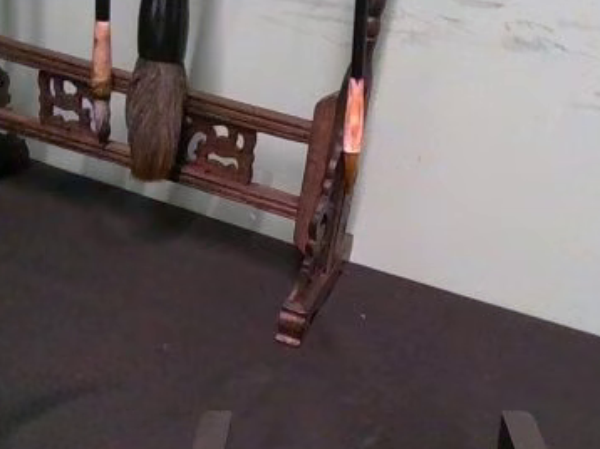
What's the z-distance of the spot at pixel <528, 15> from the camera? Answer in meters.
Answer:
0.334 meters
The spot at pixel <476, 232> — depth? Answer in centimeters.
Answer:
39.2 centimeters
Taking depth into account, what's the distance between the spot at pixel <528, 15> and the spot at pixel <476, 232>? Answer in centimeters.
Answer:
12.7 centimeters
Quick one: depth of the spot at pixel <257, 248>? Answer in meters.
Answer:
0.431 meters
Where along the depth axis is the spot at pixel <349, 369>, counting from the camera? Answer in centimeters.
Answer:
33.9 centimeters
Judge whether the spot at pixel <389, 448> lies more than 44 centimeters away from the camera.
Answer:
nope
